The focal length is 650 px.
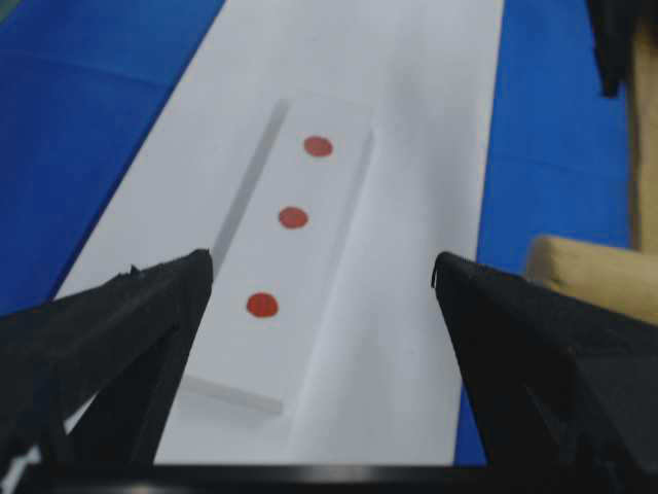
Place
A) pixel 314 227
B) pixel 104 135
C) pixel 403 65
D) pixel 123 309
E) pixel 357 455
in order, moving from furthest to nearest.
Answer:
pixel 403 65, pixel 104 135, pixel 314 227, pixel 357 455, pixel 123 309

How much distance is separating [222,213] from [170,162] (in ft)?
0.177

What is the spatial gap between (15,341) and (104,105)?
375mm

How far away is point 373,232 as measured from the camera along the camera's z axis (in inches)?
15.43

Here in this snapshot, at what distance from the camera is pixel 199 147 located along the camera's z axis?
1.387ft

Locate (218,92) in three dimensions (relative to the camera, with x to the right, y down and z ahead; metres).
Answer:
(-0.069, -0.106, 0.457)

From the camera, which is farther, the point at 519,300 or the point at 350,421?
the point at 350,421

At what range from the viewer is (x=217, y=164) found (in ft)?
1.363

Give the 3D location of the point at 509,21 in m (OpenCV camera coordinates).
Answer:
(0.160, -0.186, 0.546)

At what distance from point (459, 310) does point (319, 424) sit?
0.618ft

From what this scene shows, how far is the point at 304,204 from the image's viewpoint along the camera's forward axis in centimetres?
37.8

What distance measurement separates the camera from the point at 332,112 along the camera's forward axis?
0.427 metres

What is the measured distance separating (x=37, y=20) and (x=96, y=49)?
2.32 inches

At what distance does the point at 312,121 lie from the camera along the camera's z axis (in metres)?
0.419

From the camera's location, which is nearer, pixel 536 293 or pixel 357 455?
pixel 536 293

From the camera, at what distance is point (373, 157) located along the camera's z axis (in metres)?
0.430

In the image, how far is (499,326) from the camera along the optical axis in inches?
4.70

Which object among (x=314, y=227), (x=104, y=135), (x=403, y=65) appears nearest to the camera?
(x=314, y=227)

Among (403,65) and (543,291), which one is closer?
(543,291)

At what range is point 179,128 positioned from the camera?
43.2 cm

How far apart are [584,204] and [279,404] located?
248 millimetres

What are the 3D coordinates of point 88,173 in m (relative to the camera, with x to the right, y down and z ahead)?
(-0.142, -0.044, 0.406)

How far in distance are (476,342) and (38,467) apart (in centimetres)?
8.8
